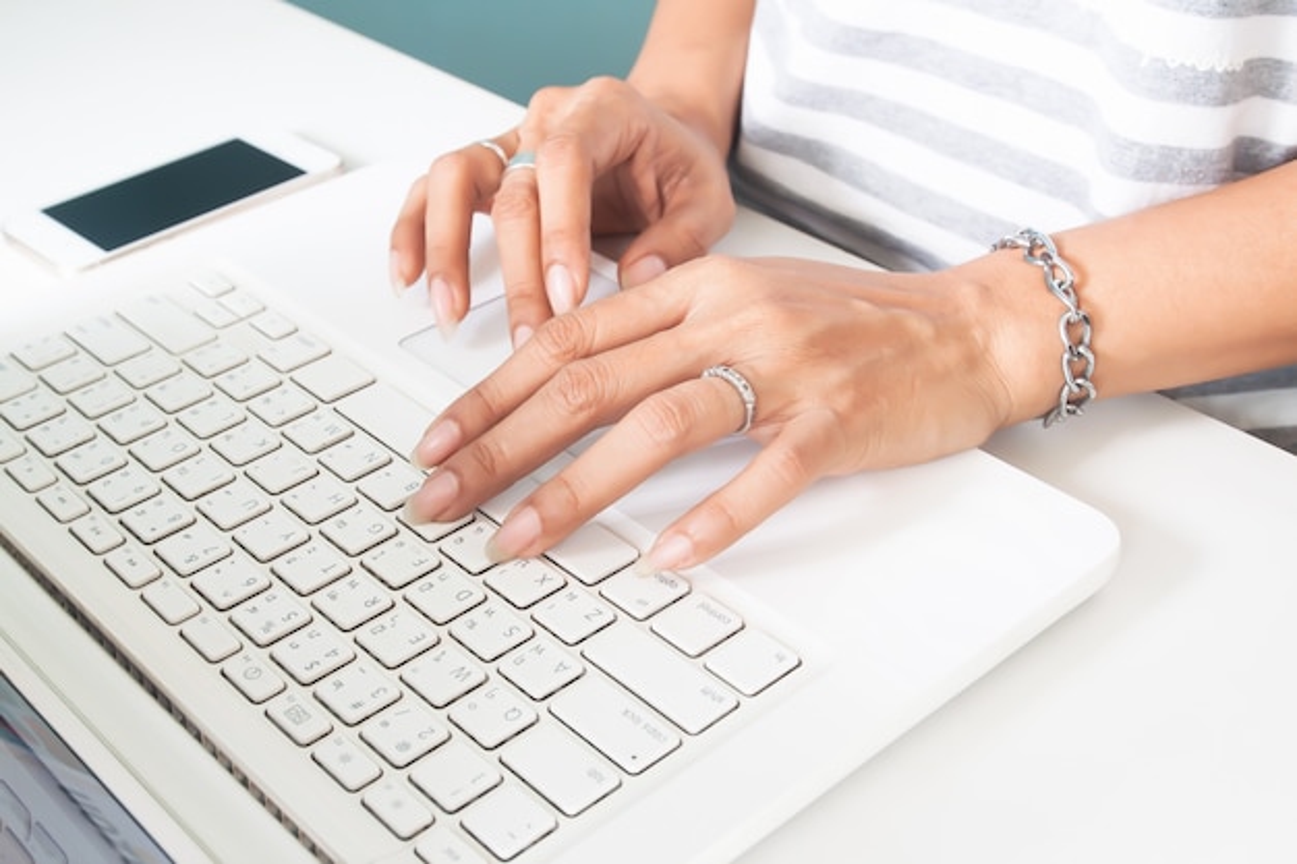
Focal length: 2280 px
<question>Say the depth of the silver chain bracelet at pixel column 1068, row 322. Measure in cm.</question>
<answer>I'd say 63.6 centimeters.</answer>
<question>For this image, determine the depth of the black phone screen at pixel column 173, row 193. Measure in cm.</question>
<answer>About 73.6 centimeters from the camera.</answer>
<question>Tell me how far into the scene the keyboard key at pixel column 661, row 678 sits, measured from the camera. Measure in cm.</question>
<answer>Roughly 53.2 centimeters from the viewpoint.</answer>
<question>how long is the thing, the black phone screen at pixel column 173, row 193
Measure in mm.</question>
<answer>About 81 millimeters, I think.</answer>
